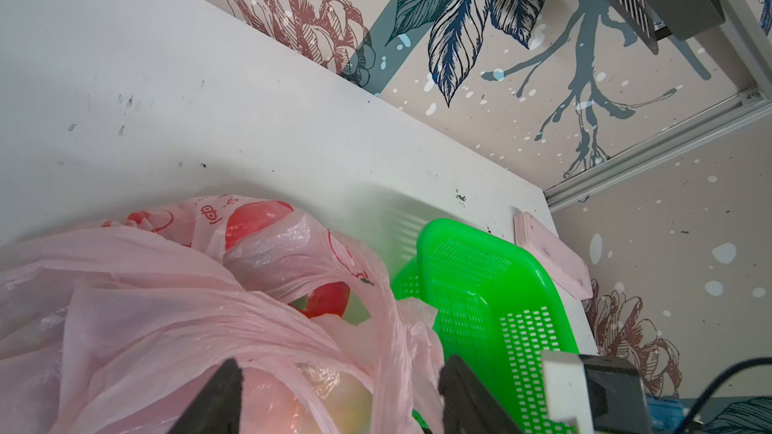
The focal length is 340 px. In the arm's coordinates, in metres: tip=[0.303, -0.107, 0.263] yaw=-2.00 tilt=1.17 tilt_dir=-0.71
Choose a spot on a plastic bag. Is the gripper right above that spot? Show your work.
Plastic bag: at (102, 318)
Spot straight below the gripper: (158, 419)
Gap right in the picture: about -0.059 m
Gap up in the picture: about 0.041 m
Picture right, in the arm's axes = (cos(yaw), sin(yaw)) = (cos(-2.00), sin(-2.00)) = (-0.416, -0.909)
Picture up, in the arm's axes = (-sin(yaw), cos(yaw)) = (0.909, -0.416)
Move = gap right * picture right + gap up * picture up = -0.059 * (-0.416, -0.909) + 0.041 * (0.909, -0.416) = (0.062, 0.037) m
New position = tip + move = (0.303, -0.107) + (0.062, 0.037) = (0.365, -0.070) m
Length of the move = sqrt(0.062^2 + 0.037^2) = 0.072 m
Lined up (within 0.02 m)? 0.072 >= 0.02, so no
